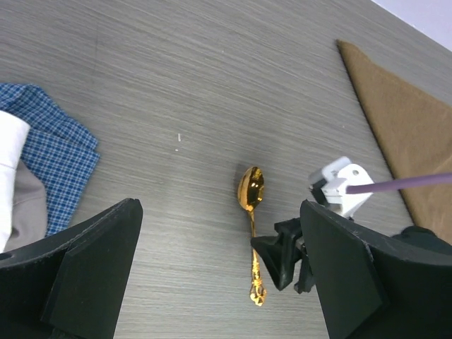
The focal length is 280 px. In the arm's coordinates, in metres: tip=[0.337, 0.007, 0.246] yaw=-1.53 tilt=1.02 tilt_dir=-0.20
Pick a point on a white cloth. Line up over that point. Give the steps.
White cloth: at (15, 128)
Spot straight below the gripper: (158, 201)
Offset right in the picture ≈ -0.145 m
Offset up in the picture ≈ 0.070 m
Picture right, in the arm's axes = (cos(yaw), sin(yaw)) = (cos(-1.53), sin(-1.53)) = (0.041, -0.999)
Picture up, in the arm's axes = (-sin(yaw), cos(yaw)) = (0.999, 0.041)
Move = offset right × picture right + offset up × picture up = -0.145 × (0.041, -0.999) + 0.070 × (0.999, 0.041) = (0.064, 0.148) m
Target = tip + move = (0.337, 0.007) + (0.064, 0.148) = (0.401, 0.155) m
Length of the move = √(0.064² + 0.148²) = 0.161 m
Lined up to begin with (within 0.02 m)? 0.161 ≥ 0.02, so no
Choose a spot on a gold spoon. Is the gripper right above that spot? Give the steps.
Gold spoon: at (250, 192)
Spot straight below the gripper: (158, 201)
Offset right in the picture ≈ 0.122 m
Offset up in the picture ≈ 0.013 m
Picture right, in the arm's axes = (cos(yaw), sin(yaw)) = (cos(-1.53), sin(-1.53)) = (0.041, -0.999)
Picture up, in the arm's axes = (-sin(yaw), cos(yaw)) = (0.999, 0.041)
Move = offset right × picture right + offset up × picture up = 0.122 × (0.041, -0.999) + 0.013 × (0.999, 0.041) = (0.018, -0.121) m
Target = tip + move = (0.337, 0.007) + (0.018, -0.121) = (0.355, -0.114) m
Length of the move = √(0.018² + (-0.121)²) = 0.122 m
Lined up (within 0.02 m)? 0.122 ≥ 0.02, so no
